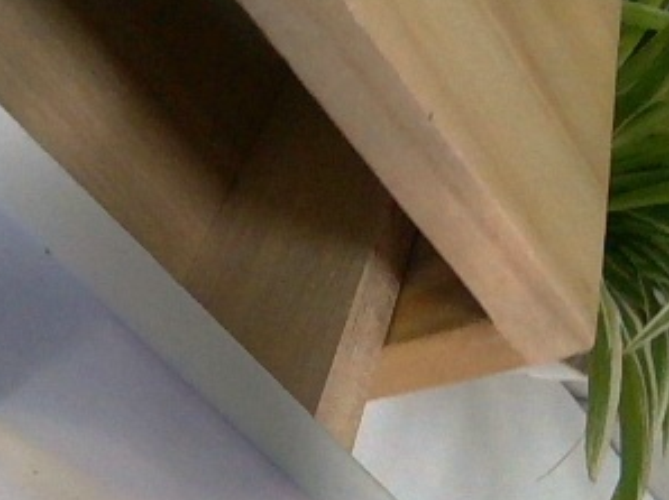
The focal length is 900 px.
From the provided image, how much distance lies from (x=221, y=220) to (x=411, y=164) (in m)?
0.097

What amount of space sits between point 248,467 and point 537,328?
0.054m

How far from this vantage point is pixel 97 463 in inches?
4.30

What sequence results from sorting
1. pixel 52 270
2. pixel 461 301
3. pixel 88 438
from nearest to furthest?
pixel 52 270, pixel 88 438, pixel 461 301

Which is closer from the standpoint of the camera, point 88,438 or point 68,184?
point 68,184

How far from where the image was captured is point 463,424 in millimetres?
507

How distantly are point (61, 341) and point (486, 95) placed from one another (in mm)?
70

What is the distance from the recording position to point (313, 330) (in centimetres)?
14.4

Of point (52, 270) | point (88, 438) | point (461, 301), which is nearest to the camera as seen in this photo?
point (52, 270)

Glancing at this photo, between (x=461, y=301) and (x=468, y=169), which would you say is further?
(x=461, y=301)

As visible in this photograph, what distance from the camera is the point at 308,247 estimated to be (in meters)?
0.169

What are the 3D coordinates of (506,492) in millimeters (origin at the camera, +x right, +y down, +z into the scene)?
(95, 136, 523)

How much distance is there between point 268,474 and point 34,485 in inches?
1.68

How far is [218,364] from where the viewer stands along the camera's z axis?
0.307 feet

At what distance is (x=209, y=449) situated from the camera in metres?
0.098

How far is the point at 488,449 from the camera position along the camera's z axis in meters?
0.521

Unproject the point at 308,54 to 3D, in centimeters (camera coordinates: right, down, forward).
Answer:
(-0.3, -2.4, 11.1)

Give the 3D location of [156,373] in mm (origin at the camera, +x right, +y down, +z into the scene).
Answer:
(-18, 12, 89)

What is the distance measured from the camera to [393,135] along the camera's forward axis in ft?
0.382

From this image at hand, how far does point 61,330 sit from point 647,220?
0.249 metres

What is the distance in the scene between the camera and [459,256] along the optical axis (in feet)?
0.418
